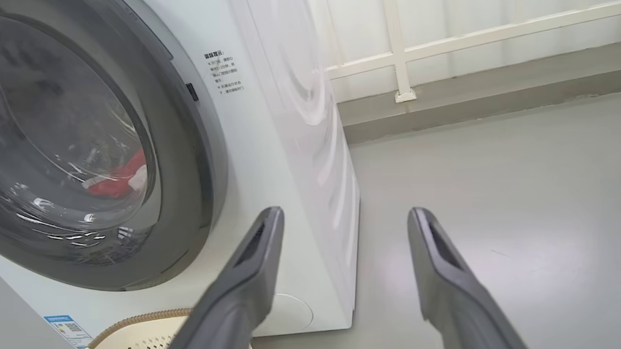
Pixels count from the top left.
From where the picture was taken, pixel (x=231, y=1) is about 38 cm away.
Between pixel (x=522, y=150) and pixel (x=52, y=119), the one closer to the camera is pixel (x=52, y=119).
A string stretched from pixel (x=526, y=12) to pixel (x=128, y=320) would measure 150 cm.
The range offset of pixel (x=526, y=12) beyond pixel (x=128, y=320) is 60 cm.
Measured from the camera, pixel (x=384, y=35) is 133 cm away.
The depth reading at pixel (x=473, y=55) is 139 cm.
